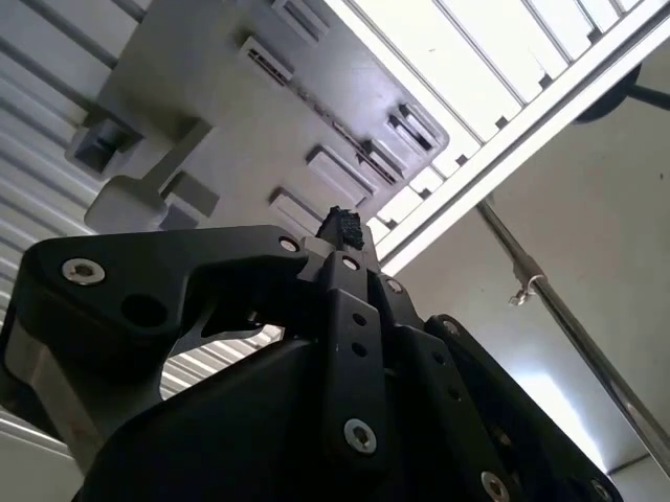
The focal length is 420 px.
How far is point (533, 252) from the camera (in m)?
1.337
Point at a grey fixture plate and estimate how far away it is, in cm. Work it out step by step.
Location: (182, 70)
Endpoints: (113, 112), (425, 112)
Span in pixels = 425 - 113 = 312 px
Actual span ≈ 23.0 cm
Depth = focal length · actual span / span in pixels = 420 · 23.0 / 312 = 31.0 cm
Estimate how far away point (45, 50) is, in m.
0.285
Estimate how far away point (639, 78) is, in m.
1.043
